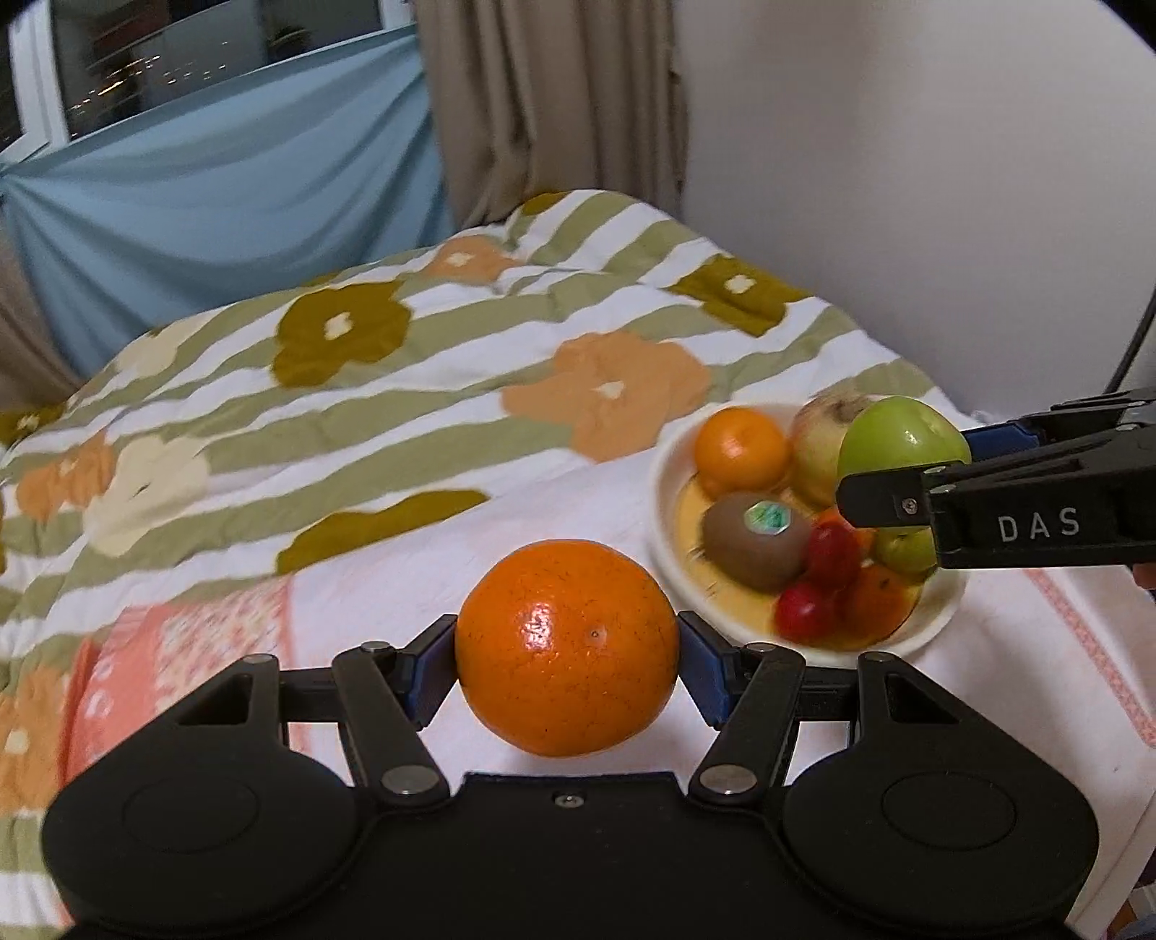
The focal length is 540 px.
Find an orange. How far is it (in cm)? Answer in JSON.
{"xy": [568, 634], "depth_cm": 12.1}
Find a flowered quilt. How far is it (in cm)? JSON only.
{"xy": [266, 435], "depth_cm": 66.9}
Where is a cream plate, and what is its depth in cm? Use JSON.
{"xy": [672, 471], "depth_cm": 32.1}
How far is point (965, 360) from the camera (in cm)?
77.8
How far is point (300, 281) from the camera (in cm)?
120.0
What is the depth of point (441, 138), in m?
1.01
